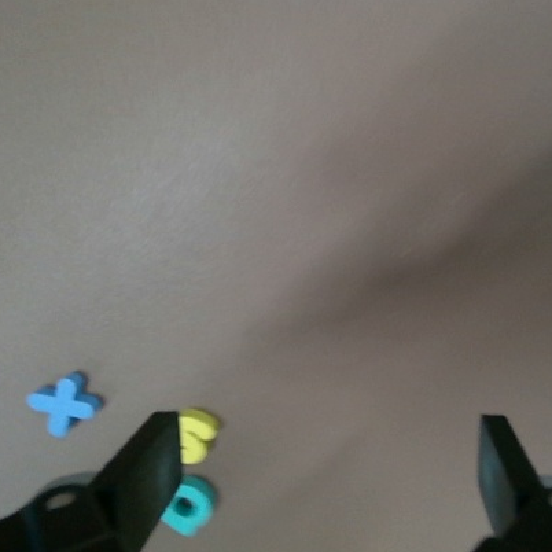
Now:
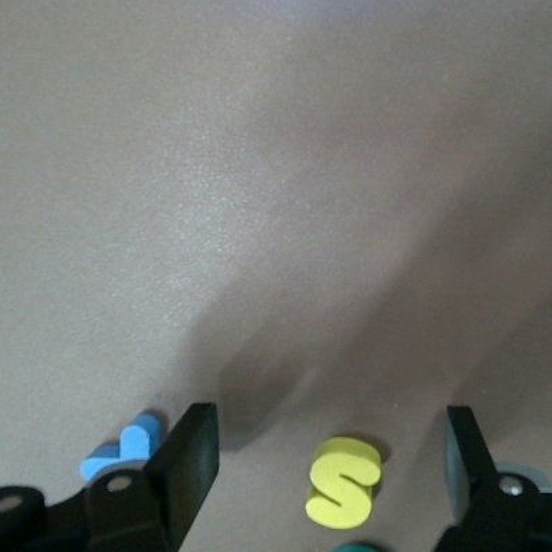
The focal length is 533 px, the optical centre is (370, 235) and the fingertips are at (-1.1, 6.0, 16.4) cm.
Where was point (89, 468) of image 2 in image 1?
[37, 403]
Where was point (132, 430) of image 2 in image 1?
[66, 382]
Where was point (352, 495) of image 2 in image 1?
[193, 444]
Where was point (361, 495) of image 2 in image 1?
[199, 445]
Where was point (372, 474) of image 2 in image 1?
[210, 433]
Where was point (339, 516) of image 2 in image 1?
[185, 456]
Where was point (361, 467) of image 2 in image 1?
[203, 428]
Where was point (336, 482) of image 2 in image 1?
[185, 435]
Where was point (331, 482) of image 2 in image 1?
[183, 435]
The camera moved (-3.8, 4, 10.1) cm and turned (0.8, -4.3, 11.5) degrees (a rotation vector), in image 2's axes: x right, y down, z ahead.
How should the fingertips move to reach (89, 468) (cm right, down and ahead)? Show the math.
In image 1: (37, 403)
Lens distortion: small, but the shift is too small to rely on once the turn is undone
Estimated depth ≈ 15.3 cm
Right of the camera = (x - centre x) · depth / focal length = (89 - 370) · 15.3 / 533 = -8.1 cm
Down from the camera = (y - centre y) · depth / focal length = (468 - 235) · 15.3 / 533 = 6.7 cm
From the fingertips = (right, down, depth) - fingertips = (-8.1, 6.7, 15.3) - (-1.1, 6.0, 16.4) = (-7.0, 0.7, -1.1) cm
Would the fingertips close on that exact spot? no
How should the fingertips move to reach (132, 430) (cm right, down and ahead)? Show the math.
In image 1: (66, 382)
Lens distortion: small, but the shift is too small to rely on once the turn is undone
Estimated depth ≈ 15.1 cm
Right of the camera = (x - centre x) · depth / focal length = (132 - 370) · 15.1 / 533 = -6.7 cm
Down from the camera = (y - centre y) · depth / focal length = (430 - 235) · 15.1 / 533 = 5.5 cm
From the fingertips = (right, down, depth) - fingertips = (-6.7, 5.5, 15.1) - (-1.1, 6.0, 16.4) = (-5.6, -0.5, -1.3) cm
Would the fingertips close on that exact spot? no
